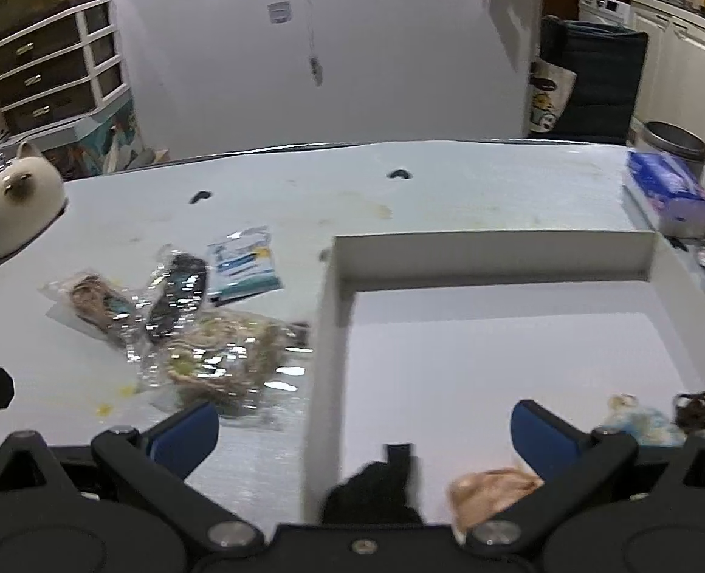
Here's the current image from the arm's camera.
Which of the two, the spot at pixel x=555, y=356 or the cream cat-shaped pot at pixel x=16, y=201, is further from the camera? The cream cat-shaped pot at pixel x=16, y=201.
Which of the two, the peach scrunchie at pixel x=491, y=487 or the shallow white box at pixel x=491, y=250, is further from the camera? The shallow white box.
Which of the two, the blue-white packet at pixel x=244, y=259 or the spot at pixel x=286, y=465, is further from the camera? The blue-white packet at pixel x=244, y=259.
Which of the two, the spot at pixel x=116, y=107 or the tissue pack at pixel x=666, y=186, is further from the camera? The spot at pixel x=116, y=107.
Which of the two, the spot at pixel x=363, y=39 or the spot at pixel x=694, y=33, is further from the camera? The spot at pixel x=694, y=33.
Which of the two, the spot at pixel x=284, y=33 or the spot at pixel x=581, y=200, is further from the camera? The spot at pixel x=284, y=33.
